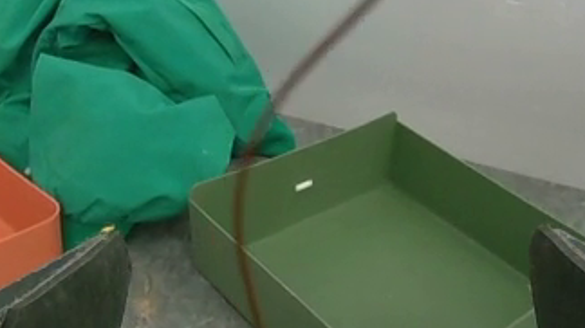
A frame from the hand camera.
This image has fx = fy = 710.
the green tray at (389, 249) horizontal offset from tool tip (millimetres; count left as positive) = -39
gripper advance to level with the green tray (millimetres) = 195
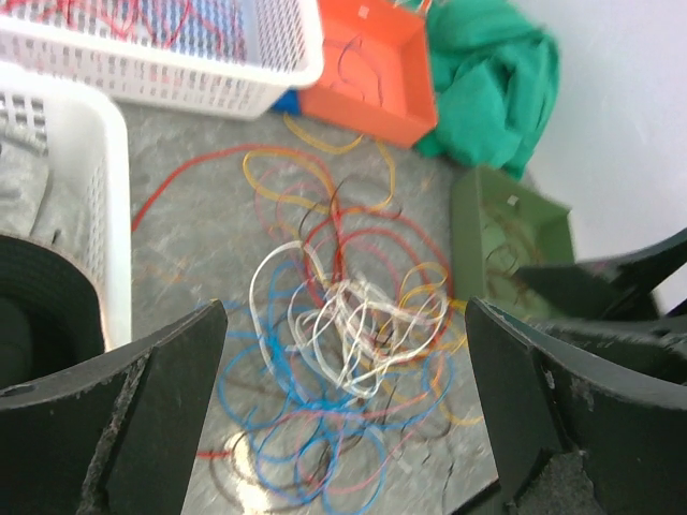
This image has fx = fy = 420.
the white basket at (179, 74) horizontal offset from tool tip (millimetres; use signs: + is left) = 144
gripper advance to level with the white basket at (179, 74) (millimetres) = 271
